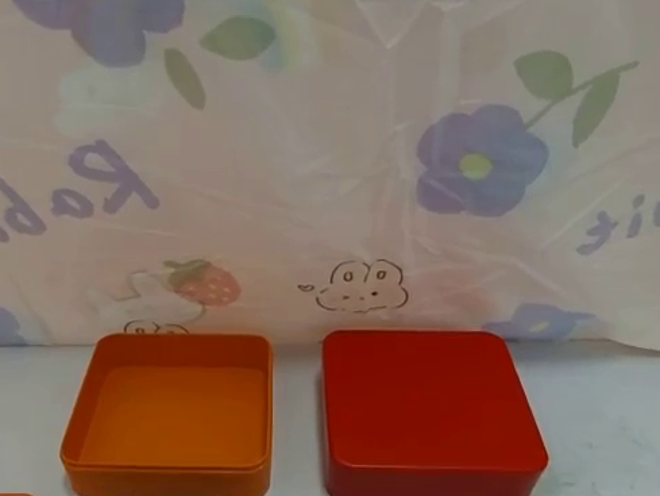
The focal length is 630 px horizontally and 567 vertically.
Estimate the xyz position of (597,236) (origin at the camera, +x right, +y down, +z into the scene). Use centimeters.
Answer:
(23.6, -0.8, 59.9)

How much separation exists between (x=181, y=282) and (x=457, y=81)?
0.317m

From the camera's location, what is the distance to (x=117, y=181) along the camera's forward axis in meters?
0.525

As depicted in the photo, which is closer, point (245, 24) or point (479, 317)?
point (245, 24)

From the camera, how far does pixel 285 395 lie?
63.4 centimetres

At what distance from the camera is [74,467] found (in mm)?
508

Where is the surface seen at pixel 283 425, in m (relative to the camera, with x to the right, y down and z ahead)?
(-0.046, 0.196, 0.608)

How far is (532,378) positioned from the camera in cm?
71.2

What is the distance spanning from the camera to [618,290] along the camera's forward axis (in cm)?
66.2

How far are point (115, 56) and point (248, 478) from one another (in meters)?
0.389

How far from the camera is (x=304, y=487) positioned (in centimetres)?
55.5

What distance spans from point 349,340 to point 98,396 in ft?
0.812

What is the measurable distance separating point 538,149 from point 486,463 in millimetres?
289

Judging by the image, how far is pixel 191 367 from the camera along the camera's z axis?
23.04 inches

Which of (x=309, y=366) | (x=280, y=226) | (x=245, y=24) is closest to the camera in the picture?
(x=245, y=24)

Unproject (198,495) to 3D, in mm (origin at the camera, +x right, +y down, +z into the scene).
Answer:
(-113, 237, 512)

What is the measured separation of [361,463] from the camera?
527mm

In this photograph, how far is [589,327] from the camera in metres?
0.716

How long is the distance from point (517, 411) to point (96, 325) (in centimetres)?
43.8

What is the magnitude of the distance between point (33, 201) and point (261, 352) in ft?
0.857

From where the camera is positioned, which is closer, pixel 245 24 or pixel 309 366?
pixel 245 24

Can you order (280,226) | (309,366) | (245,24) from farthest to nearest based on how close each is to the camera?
1. (309,366)
2. (280,226)
3. (245,24)
